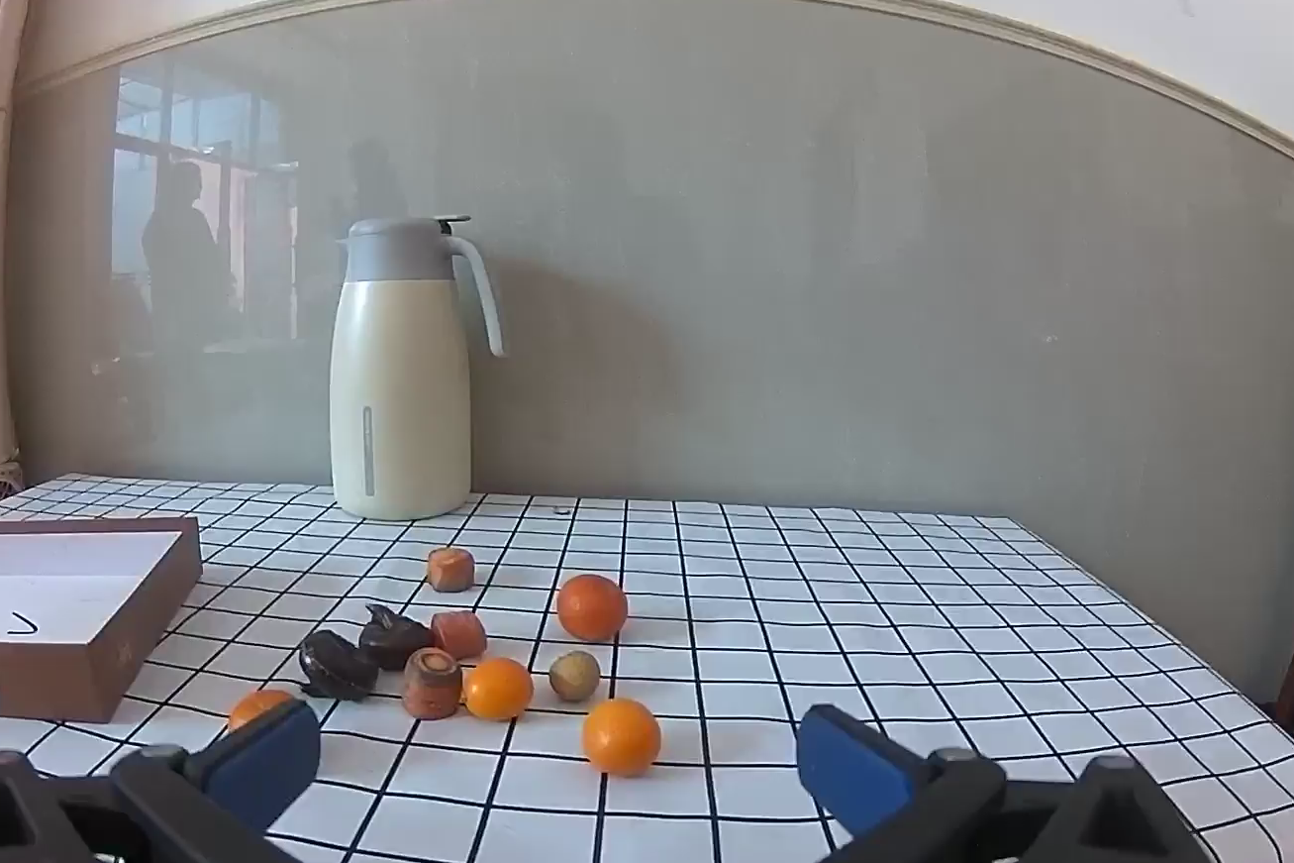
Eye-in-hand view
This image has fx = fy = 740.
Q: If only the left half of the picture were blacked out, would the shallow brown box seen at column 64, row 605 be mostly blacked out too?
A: Yes.
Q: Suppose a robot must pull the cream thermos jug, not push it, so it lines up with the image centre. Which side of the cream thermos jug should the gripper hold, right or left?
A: Right.
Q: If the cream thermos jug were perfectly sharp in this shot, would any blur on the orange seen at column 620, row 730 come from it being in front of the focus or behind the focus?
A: In front of the focus.
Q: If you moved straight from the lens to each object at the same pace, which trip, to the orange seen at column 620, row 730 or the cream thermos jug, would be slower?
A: The cream thermos jug.
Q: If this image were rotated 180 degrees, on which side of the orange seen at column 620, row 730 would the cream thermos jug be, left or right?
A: Right.
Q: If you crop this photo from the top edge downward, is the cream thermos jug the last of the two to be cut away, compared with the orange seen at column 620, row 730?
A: No.
